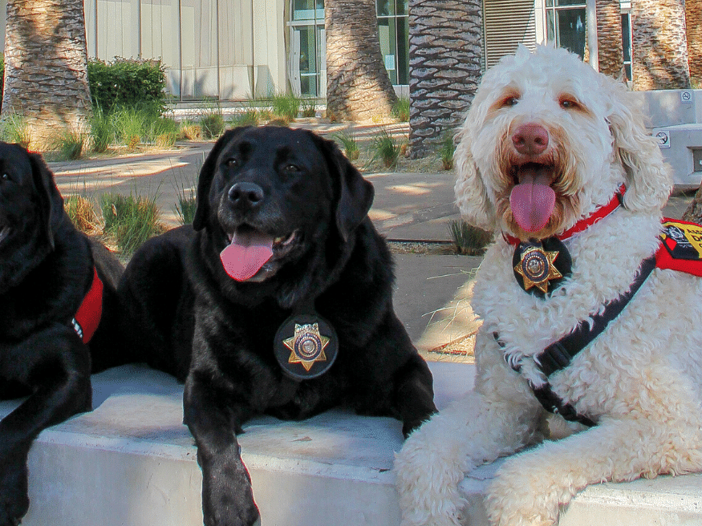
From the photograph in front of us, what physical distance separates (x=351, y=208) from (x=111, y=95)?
49.2ft

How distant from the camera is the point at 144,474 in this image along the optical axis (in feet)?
9.21

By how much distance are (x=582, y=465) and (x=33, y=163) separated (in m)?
2.40

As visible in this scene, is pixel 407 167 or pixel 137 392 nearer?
pixel 137 392

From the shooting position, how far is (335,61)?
15.4 m

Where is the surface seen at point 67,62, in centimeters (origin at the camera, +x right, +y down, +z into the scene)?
(-395, -281, 1189)

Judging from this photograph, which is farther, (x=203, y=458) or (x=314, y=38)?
(x=314, y=38)

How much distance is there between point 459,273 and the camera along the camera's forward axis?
18.2ft

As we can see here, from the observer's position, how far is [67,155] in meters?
11.1

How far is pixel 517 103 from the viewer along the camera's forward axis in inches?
98.6

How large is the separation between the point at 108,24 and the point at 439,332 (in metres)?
26.5

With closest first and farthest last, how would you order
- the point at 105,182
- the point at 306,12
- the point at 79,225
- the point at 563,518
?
1. the point at 563,518
2. the point at 79,225
3. the point at 105,182
4. the point at 306,12

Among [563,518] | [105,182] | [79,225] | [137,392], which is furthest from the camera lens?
[105,182]

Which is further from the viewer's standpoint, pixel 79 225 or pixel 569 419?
pixel 79 225

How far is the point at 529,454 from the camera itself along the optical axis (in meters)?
2.33

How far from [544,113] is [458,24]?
7.81 metres

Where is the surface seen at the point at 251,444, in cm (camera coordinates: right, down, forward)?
(-33, 60, 283)

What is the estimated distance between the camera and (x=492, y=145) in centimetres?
245

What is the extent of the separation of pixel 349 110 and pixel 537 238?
13.3 metres

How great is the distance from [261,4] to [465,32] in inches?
802

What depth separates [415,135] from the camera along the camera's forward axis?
1013 centimetres

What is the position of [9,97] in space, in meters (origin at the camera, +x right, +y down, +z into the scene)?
(-4.75, -2.30, 11.80)

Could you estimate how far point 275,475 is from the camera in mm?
2640
